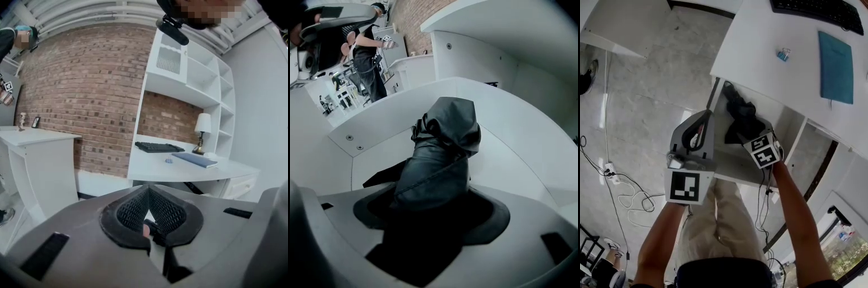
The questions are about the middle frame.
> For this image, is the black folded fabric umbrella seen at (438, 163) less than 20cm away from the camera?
yes
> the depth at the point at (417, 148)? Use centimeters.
10.8
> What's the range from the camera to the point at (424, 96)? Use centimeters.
14.1
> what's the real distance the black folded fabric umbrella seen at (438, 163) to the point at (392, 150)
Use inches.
3.6
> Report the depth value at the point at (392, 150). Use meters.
0.141
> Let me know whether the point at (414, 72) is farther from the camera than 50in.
no
